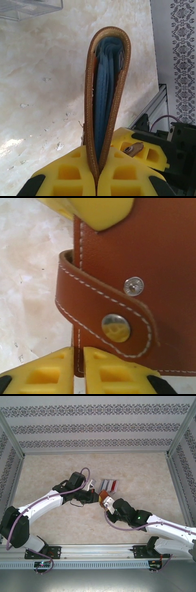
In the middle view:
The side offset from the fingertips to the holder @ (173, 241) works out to 0.036 metres right.
